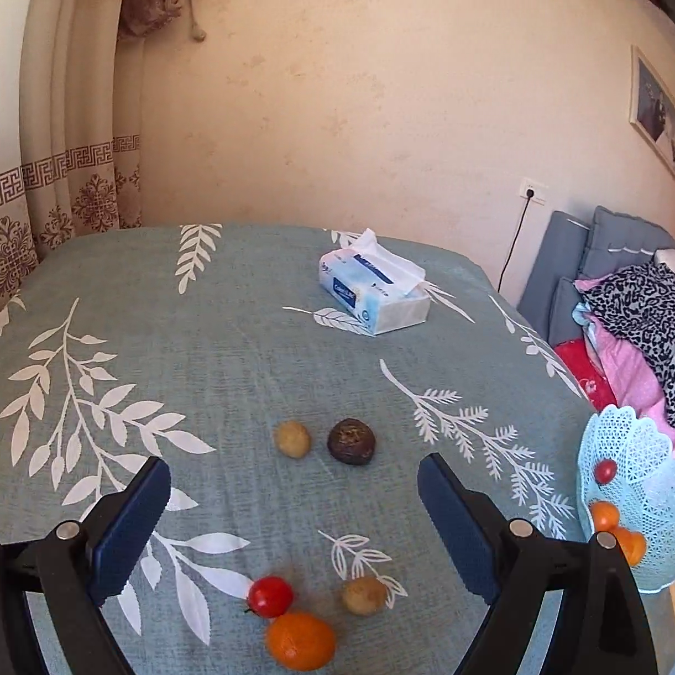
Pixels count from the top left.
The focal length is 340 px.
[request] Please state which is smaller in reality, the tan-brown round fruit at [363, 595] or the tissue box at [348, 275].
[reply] tan-brown round fruit
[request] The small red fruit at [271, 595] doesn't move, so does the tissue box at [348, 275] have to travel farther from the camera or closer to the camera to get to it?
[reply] closer
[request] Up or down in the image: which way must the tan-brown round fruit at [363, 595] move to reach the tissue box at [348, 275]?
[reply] up
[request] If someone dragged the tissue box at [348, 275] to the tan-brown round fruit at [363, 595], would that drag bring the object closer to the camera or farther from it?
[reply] closer
